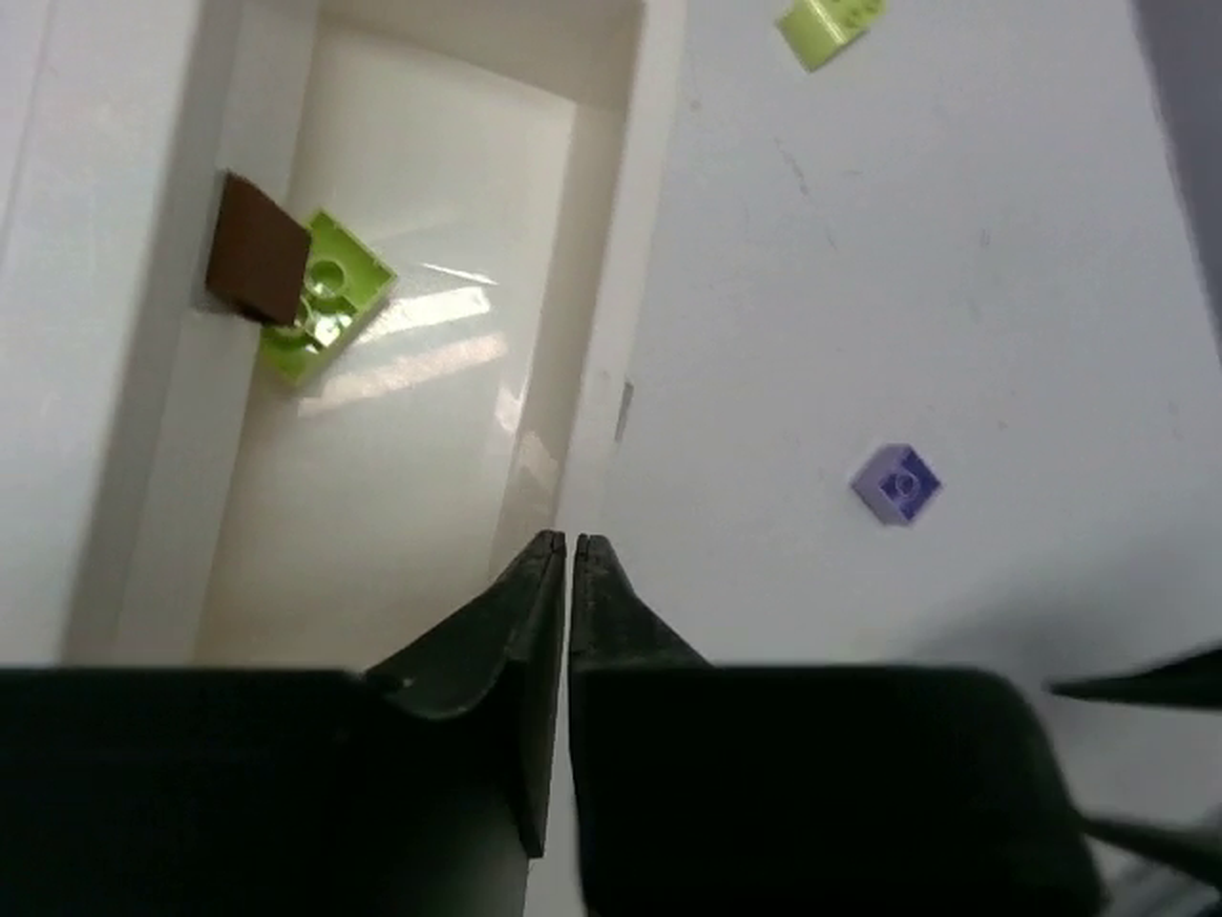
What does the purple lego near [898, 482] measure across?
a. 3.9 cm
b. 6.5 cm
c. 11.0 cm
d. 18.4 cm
a
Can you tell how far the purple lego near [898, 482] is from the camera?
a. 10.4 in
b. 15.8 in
b
